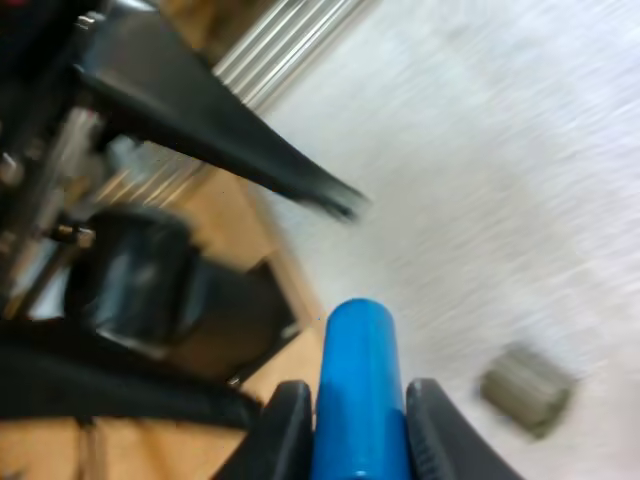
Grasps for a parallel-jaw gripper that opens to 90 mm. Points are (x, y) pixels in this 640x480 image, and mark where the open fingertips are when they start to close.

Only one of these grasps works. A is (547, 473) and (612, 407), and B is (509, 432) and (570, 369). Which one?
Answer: B

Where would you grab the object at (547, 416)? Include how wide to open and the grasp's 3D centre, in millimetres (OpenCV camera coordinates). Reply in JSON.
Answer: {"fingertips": [[487, 409], [580, 381]], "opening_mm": 56, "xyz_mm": [117, 84, 350]}

